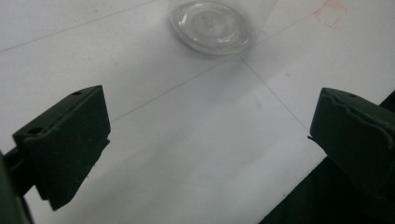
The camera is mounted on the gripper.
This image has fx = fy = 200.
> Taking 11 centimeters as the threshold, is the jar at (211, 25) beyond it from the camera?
Yes
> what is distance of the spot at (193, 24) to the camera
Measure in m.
Its depth is about 0.187 meters.
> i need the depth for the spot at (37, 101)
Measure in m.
Roughly 0.138 meters.
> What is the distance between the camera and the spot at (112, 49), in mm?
Looks like 165 millimeters.
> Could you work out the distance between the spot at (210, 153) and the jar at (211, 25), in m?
Best guess: 0.121 meters.
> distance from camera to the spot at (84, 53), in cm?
Somewhere near 16.0 centimeters.
